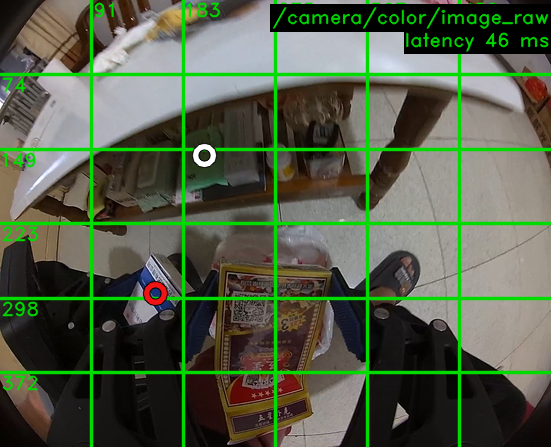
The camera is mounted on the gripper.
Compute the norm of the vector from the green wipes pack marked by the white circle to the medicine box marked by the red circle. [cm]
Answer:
35.0
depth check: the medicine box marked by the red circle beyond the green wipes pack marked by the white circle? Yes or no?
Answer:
no
